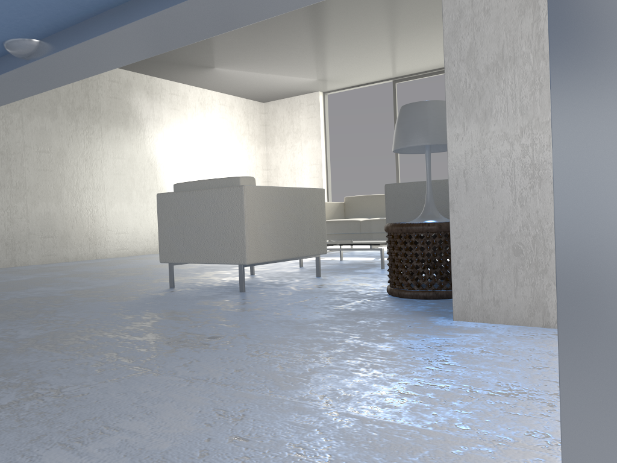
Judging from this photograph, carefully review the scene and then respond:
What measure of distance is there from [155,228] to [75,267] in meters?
2.18

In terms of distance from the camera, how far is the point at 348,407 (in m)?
1.10

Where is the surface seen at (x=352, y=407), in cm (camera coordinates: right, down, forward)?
(9, 36, 110)

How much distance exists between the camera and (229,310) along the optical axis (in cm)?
238

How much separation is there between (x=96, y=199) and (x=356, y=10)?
3910 millimetres

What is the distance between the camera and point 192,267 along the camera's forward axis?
16.0 feet

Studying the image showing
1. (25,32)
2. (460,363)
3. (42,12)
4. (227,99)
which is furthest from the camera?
(227,99)

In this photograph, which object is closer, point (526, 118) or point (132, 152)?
point (526, 118)

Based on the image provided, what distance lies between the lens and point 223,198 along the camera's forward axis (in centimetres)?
302

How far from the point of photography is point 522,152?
1.78 meters

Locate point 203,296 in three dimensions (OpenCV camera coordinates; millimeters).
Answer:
(-567, 349, 2881)

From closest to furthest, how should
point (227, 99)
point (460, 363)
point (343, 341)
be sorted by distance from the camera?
point (460, 363) < point (343, 341) < point (227, 99)

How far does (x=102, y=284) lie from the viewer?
367 centimetres

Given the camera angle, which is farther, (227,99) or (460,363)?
(227,99)

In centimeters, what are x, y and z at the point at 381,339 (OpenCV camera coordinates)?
(23, 34, 170)

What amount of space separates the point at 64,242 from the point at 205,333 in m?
5.21

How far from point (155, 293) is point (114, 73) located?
16.2 feet

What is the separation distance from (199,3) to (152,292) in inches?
100

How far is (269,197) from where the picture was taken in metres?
3.09

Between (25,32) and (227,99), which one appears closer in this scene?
(25,32)

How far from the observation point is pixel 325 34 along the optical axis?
20.1 feet

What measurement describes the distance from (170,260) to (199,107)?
214 inches

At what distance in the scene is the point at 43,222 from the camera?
6.23 m
